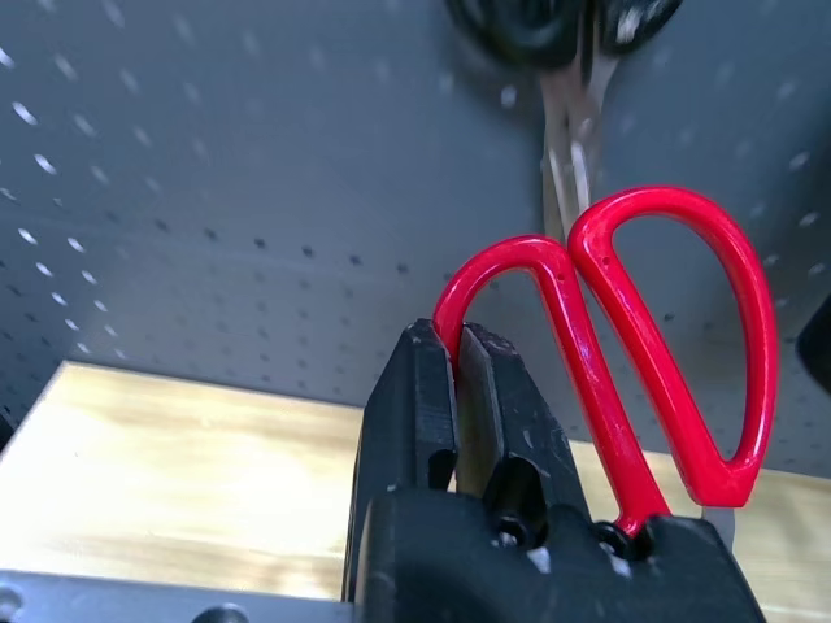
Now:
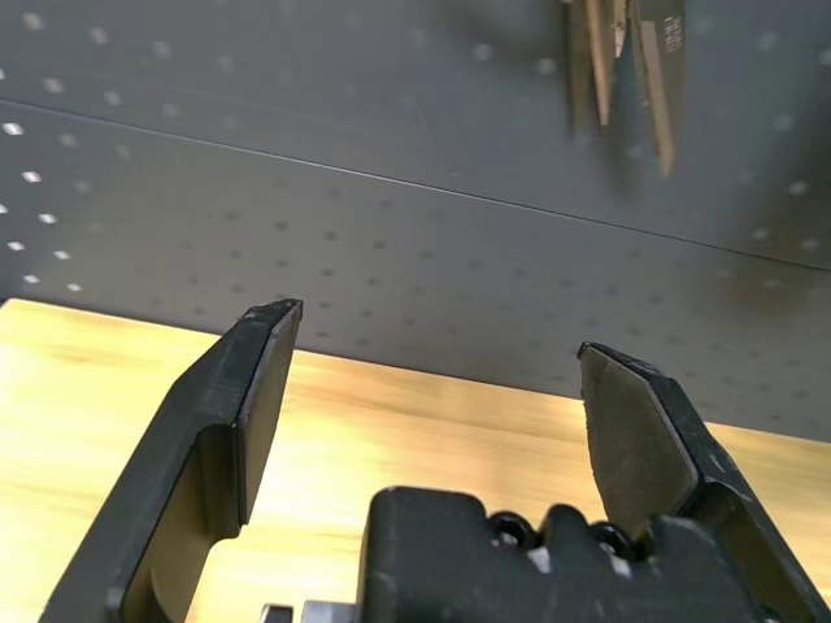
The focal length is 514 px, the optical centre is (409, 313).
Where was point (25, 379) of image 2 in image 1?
[83, 440]
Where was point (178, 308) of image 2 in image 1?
[210, 372]
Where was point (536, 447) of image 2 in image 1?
hidden
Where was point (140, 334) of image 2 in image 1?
[177, 394]
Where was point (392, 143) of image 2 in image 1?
[401, 265]
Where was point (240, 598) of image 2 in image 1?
out of view
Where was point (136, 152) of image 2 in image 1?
[184, 266]
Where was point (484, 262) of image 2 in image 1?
hidden
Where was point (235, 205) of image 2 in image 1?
[266, 303]
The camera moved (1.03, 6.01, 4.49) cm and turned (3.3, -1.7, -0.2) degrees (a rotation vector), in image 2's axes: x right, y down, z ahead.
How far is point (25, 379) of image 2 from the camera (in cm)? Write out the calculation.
Match in image 1: (83, 440)
Lens distortion: small
Without the rotation = (83, 440) rotated by (-3.3, 1.7, 0.2) degrees = (99, 468)
Parallax in y = 468 - 379 = 89 px
Pixels from centre = 468 - 313 = 155 px
Depth = (focal length * move down - pixels from centre * move ahead) / parallax = (514 * 6.01 - 155 * 4.49) / 89 = (3089.14 - 695.95) / 89 = 2393.19 / 89 = 26.9 cm
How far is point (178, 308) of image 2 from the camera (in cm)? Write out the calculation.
Match in image 1: (210, 372)
Lens distortion: small
Without the rotation = (210, 372) rotated by (-3.3, 1.7, 0.2) degrees = (226, 401)
Parallax in y = 401 - 308 = 93 px
Pixels from centre = 401 - 313 = 88 px
Depth = (focal length * move down - pixels from centre * move ahead) / parallax = (514 * 6.01 - 88 * 4.49) / 93 = (3089.14 - 395.12) / 93 = 2694.02 / 93 = 29.0 cm
